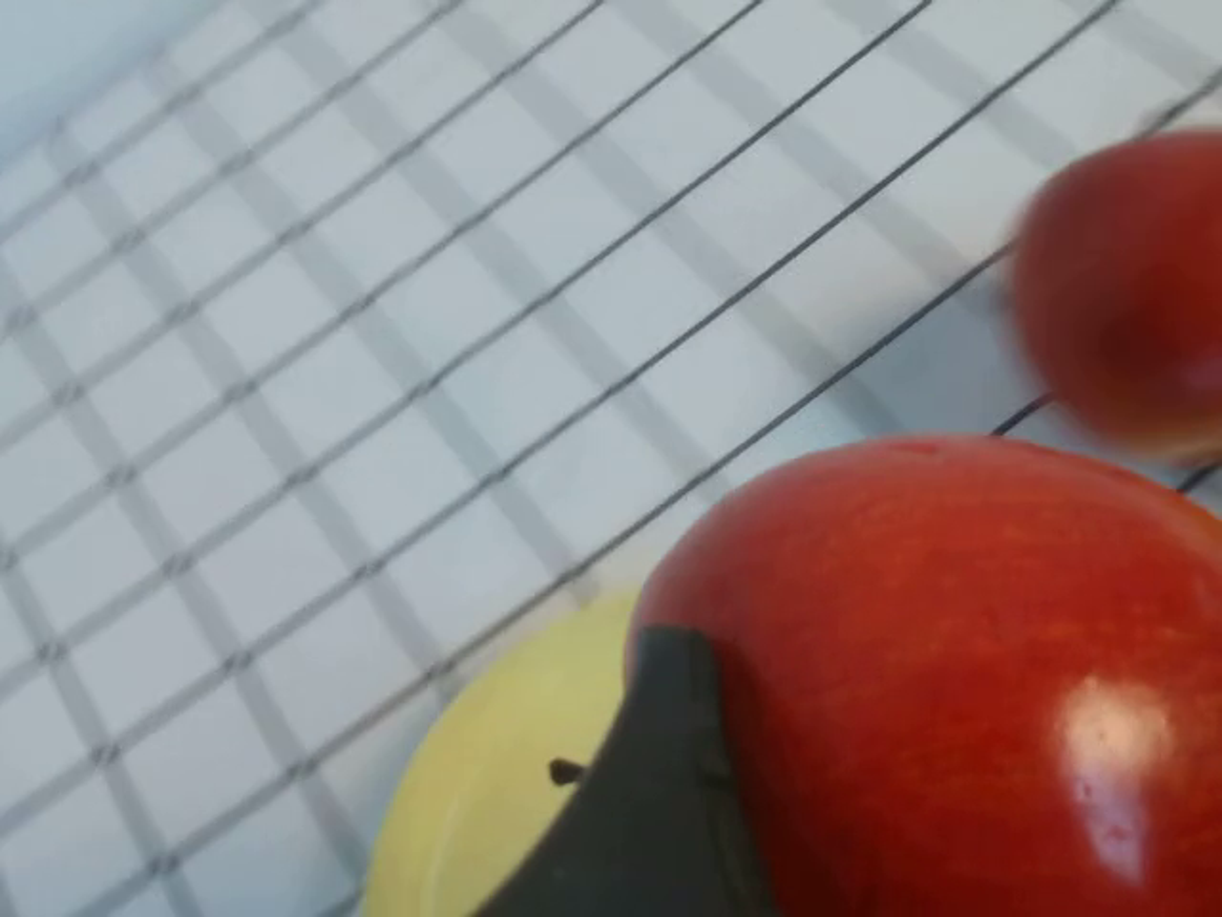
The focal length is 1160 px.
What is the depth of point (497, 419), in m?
0.34
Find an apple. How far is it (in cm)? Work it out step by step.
Pixel: (1117, 249)
Edge pixels: (1116, 146), (1116, 440)
Size in pixels = 440 - 146 = 294 px
Physical size ≈ 6.6 cm
Distance from the camera = focal length · physical size / size in pixels = 1160 · 6.6 / 294 = 26.0 cm
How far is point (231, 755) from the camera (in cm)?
32.8
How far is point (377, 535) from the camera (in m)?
0.34
